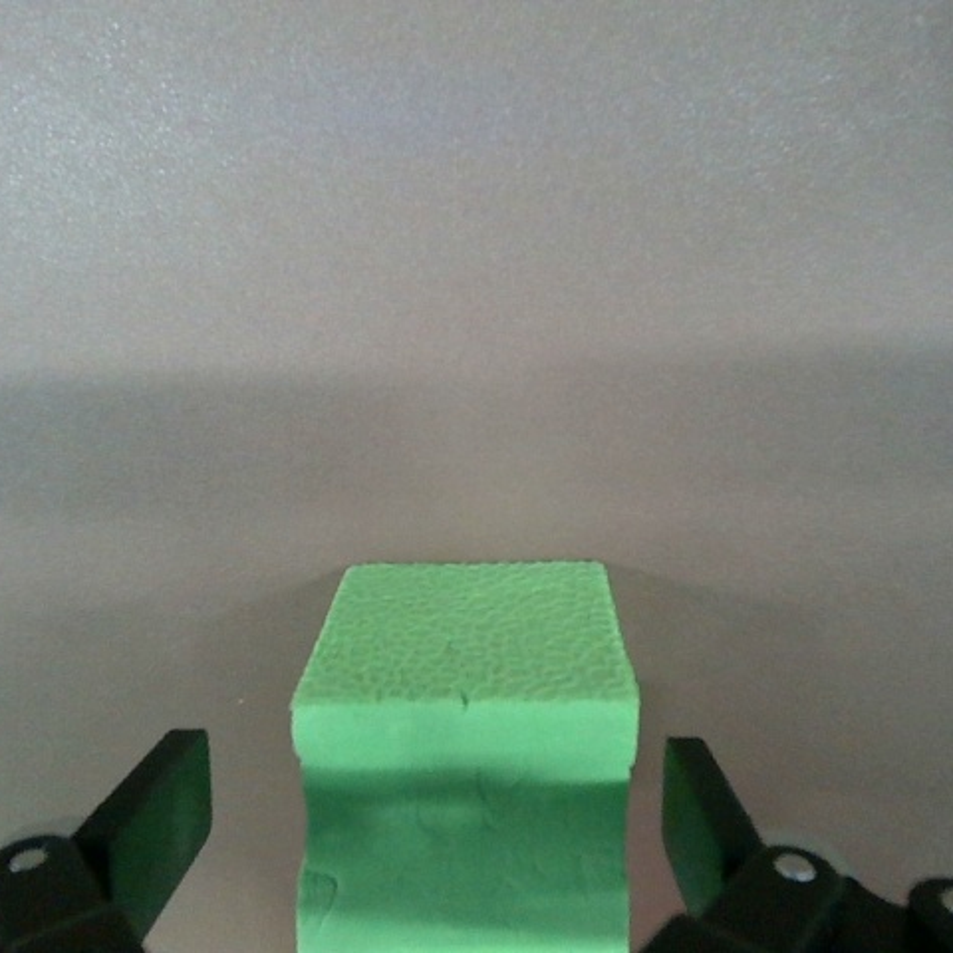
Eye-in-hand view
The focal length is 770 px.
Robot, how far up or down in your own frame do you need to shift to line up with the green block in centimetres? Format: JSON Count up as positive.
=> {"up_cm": 2.9}
